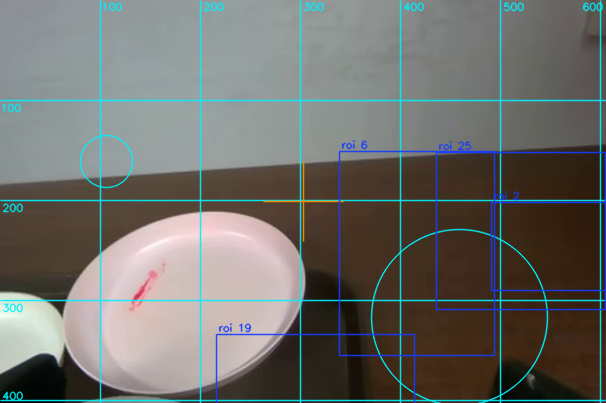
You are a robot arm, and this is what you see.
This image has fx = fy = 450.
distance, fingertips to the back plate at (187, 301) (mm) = 289
